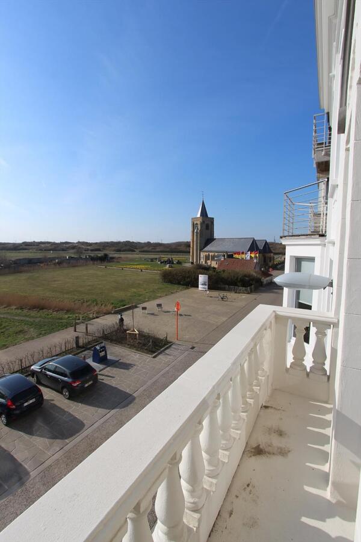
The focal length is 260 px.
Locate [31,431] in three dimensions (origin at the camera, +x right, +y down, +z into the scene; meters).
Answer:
(-4.63, 4.99, 8.15)

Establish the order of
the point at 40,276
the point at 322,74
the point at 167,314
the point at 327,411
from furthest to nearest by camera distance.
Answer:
1. the point at 40,276
2. the point at 167,314
3. the point at 322,74
4. the point at 327,411

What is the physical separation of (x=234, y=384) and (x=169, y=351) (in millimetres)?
13288

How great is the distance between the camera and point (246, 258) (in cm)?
5000

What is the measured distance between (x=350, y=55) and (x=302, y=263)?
6991 millimetres

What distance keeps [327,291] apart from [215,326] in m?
14.1

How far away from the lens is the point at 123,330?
17250mm

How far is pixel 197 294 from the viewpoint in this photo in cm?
3272

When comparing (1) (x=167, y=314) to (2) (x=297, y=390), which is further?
(1) (x=167, y=314)

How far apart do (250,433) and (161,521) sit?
1587 mm

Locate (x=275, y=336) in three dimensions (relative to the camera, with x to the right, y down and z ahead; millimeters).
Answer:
(1224, 838, 3361)

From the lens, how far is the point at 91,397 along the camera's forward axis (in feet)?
33.0

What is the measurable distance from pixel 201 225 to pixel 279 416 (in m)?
61.2

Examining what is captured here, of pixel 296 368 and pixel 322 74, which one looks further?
pixel 322 74

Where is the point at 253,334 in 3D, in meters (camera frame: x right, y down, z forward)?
(0.65, 0.57, 2.34)

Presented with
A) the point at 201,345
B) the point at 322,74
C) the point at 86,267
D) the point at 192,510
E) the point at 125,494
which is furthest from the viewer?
the point at 86,267

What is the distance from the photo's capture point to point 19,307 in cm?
2495

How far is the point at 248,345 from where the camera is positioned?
2.20 metres

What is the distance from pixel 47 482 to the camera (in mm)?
6332

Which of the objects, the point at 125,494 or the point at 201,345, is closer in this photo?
the point at 125,494

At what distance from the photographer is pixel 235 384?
2088 millimetres

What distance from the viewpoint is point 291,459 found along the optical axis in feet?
7.61

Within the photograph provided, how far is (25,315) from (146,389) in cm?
1685
